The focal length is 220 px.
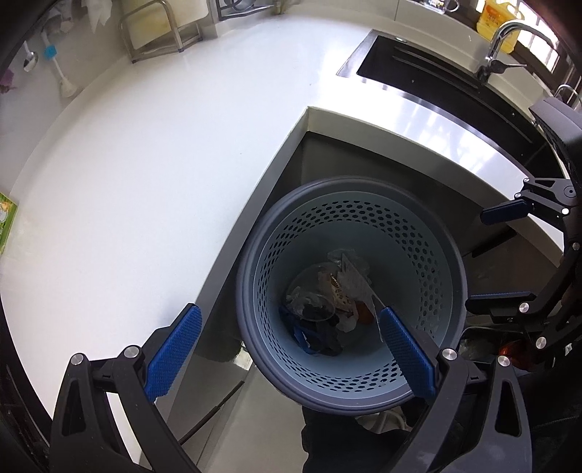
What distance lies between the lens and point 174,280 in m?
0.141

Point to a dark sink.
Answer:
[418, 69]

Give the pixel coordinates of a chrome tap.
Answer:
(494,45)

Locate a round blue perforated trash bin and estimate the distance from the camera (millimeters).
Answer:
(429, 254), 263 millimeters

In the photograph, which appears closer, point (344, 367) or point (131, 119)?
point (131, 119)

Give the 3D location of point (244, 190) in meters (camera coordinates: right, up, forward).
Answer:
(-0.036, 0.041, 0.166)

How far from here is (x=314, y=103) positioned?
207mm

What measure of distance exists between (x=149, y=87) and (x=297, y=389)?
47.8 cm

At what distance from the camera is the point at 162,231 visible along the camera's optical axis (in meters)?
0.155

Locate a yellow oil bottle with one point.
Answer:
(498, 18)

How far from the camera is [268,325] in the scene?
26.5cm

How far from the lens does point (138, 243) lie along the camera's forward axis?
0.152 metres

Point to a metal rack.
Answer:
(160, 32)

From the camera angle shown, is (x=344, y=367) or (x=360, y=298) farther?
(x=360, y=298)

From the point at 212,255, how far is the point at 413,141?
0.217m

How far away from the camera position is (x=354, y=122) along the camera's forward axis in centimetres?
20.2

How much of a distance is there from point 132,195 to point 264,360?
0.646 feet

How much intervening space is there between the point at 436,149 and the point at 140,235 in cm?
29.6

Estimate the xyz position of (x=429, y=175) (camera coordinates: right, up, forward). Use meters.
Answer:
(0.161, 0.079, 0.214)

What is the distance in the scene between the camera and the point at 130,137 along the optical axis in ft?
0.663

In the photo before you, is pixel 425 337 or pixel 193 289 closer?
pixel 425 337

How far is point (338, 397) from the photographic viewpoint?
18.3 centimetres
